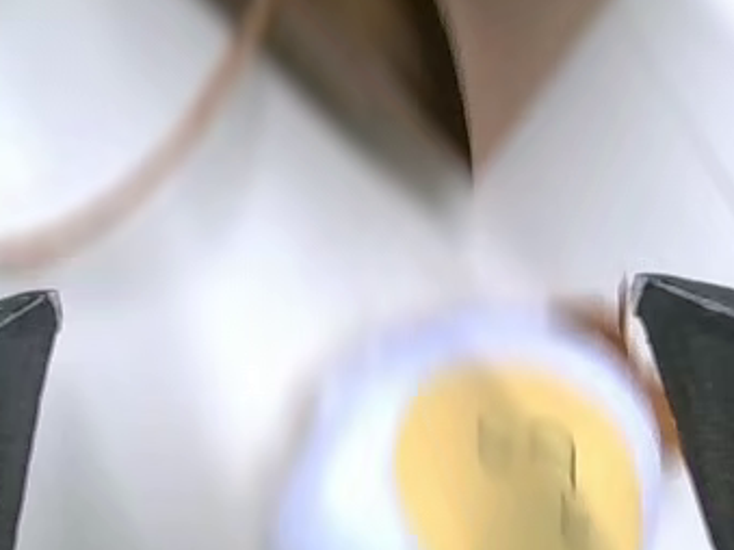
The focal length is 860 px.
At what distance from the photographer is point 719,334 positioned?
0.293ft

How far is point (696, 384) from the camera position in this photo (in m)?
0.097

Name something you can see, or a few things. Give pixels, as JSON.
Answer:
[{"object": "egg toy", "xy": [507, 535]}]

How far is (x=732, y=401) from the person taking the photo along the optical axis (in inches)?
3.54

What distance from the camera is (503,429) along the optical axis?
0.147 metres
